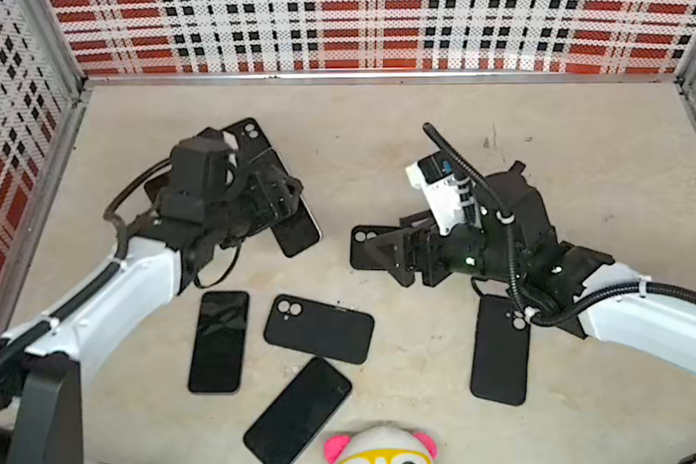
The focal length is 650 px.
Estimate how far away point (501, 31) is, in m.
1.227
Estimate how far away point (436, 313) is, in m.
0.936
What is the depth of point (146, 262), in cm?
59.3
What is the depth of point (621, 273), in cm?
60.8
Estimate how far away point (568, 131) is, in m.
1.166
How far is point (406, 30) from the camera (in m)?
1.228
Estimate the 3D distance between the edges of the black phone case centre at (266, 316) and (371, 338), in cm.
15.3
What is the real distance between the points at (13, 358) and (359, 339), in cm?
53.6
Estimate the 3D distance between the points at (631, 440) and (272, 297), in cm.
51.2
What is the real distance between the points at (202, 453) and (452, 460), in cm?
31.8
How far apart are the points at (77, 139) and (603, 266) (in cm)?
91.8
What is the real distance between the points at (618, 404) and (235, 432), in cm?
50.1
